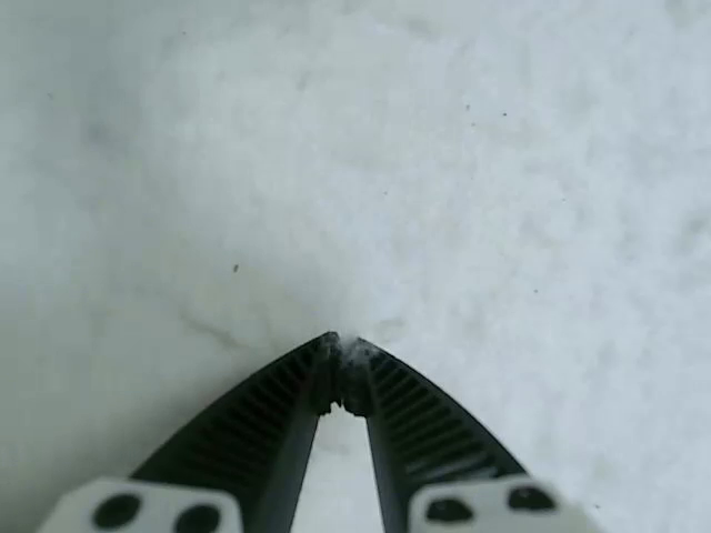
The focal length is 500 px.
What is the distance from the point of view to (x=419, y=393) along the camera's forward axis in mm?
111

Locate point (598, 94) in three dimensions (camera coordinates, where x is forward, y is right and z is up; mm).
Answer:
(168, 77, 57)

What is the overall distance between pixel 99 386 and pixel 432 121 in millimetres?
128

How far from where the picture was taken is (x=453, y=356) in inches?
5.94

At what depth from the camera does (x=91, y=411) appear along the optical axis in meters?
0.141

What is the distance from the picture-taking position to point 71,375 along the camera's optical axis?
142 mm

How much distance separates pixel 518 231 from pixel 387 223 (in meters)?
0.042

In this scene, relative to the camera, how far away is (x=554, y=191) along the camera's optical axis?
0.162 m

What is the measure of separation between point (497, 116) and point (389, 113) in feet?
0.115

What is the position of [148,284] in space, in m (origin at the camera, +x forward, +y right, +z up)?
(0.145, -0.063, -0.005)

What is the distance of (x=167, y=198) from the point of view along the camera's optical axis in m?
0.149

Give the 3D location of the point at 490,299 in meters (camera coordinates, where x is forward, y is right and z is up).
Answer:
(0.154, 0.038, -0.010)

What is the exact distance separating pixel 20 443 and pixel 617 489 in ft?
0.562

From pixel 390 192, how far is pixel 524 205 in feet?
0.142

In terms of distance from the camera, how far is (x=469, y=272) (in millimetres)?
155

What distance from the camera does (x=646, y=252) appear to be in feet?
0.531

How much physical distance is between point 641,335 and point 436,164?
3.31 inches

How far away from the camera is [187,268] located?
0.147 m
